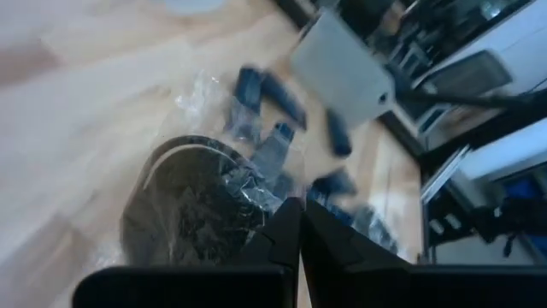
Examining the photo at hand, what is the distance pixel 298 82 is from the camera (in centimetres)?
48.0

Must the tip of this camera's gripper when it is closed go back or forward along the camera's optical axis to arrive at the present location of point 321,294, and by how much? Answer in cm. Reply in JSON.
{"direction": "back", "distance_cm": 3.5}

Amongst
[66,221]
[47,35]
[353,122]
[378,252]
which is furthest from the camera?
[353,122]

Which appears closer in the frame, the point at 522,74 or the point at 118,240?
the point at 118,240

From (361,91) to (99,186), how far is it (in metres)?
0.509

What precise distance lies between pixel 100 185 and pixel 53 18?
165 millimetres

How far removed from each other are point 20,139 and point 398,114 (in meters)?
0.722

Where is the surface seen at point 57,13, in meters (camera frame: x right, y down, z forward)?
(-0.199, -0.131, 0.250)

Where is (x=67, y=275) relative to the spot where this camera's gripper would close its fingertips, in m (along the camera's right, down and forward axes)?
(-0.137, 0.054, 0.058)

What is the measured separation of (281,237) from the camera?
0.071 meters

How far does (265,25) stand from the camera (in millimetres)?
507

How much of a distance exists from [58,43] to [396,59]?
3.074m

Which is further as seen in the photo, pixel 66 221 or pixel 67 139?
pixel 67 139

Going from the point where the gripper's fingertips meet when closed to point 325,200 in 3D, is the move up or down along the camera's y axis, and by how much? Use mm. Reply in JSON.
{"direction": "down", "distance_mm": 32}

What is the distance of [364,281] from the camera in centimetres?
4.8

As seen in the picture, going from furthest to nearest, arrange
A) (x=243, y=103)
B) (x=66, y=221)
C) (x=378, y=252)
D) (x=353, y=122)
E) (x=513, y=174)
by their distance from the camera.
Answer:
(x=513, y=174), (x=353, y=122), (x=243, y=103), (x=66, y=221), (x=378, y=252)

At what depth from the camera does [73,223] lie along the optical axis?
0.598 ft

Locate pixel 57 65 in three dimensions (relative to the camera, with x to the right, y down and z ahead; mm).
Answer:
(-180, -76, 227)

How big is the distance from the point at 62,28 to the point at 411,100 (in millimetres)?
593

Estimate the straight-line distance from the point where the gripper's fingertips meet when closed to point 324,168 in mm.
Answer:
299

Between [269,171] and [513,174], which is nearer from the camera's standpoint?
[269,171]

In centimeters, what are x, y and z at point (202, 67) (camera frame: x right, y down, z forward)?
(-9.0, -11.1, 34.1)

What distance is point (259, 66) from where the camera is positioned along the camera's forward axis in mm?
425

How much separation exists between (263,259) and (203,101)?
0.278 m

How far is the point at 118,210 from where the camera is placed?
0.666 feet

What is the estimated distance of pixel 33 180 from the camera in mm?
179

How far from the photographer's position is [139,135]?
24.3 centimetres
